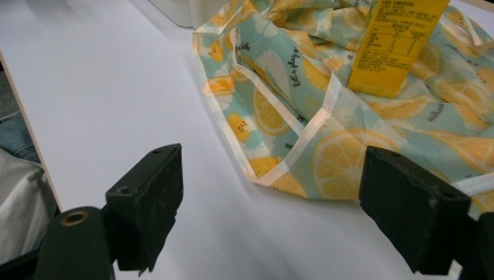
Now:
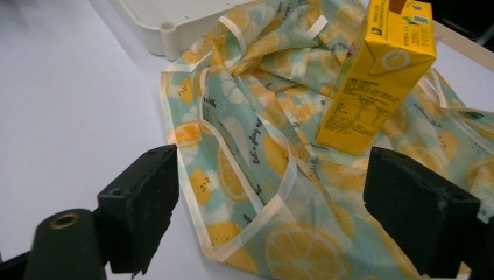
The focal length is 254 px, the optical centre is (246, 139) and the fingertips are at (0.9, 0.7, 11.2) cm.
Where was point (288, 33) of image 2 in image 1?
out of view
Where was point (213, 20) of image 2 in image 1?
out of view
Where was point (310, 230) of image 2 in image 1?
[361, 133]
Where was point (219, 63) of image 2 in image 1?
[250, 8]
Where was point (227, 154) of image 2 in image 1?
[264, 91]
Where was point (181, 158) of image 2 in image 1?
[217, 103]
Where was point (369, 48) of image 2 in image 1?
out of view
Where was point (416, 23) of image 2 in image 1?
out of view
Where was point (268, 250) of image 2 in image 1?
[316, 167]
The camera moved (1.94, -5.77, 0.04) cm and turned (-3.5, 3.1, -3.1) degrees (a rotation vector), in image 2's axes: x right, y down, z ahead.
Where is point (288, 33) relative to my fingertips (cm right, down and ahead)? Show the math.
In image 1: out of view, so can't triangulate
Estimated depth ≈ 24.3 cm
Right of the camera ≈ 4.0 cm
Down from the camera ≈ -10.3 cm
From the fingertips = (right, down, depth) - fingertips = (4.0, -10.3, 24.3) - (0.9, 0.7, 11.2) = (3.1, -11.0, 13.1) cm
Would closing now pinch that exact spot? no
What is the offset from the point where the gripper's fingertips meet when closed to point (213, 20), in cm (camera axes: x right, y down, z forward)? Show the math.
In image 1: out of view, so can't triangulate
Estimated depth ≈ 27.2 cm
Right of the camera ≈ -3.5 cm
Down from the camera ≈ -12.9 cm
From the fingertips = (right, down, depth) - fingertips = (-3.5, -12.9, 27.2) - (0.9, 0.7, 11.2) = (-4.4, -13.6, 16.0) cm
Would closing now pinch that exact spot? no
